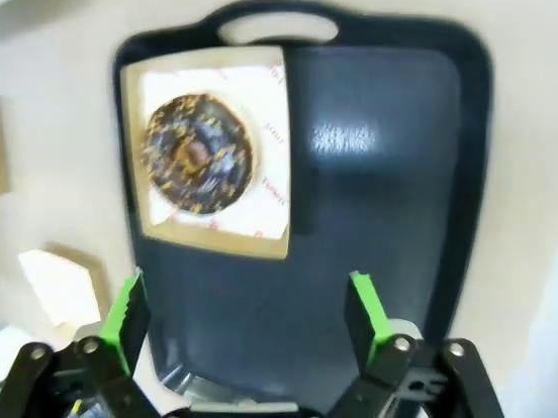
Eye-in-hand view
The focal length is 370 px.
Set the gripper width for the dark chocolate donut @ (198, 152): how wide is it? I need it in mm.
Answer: Looks like 87 mm.
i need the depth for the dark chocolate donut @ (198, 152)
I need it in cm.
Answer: Close to 25.9 cm.
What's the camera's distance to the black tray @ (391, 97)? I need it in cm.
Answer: Roughly 22.8 cm from the viewpoint.
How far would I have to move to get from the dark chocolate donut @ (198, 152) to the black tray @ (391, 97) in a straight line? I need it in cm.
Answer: approx 14.0 cm
